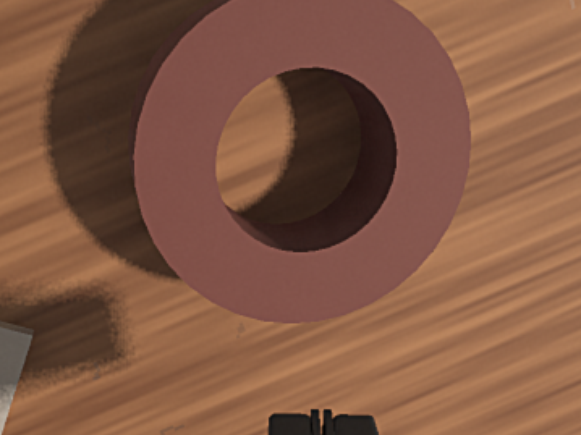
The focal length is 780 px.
the spot at x=4, y=206 or the spot at x=421, y=354 nearer to camera -> Pretty sure it's the spot at x=4, y=206.
What's the camera depth reading for the spot at x=373, y=254? -> Close to 6 inches.
How much distance separates the camera from the spot at x=204, y=270? -> Its depth is about 5 inches.
